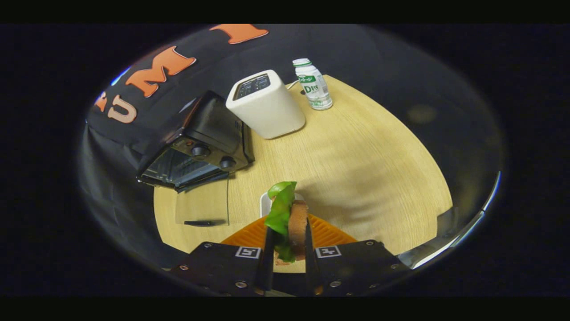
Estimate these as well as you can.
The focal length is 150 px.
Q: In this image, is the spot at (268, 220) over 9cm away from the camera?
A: yes
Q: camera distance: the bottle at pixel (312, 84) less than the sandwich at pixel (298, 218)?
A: no
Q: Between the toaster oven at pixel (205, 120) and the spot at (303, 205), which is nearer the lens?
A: the spot at (303, 205)
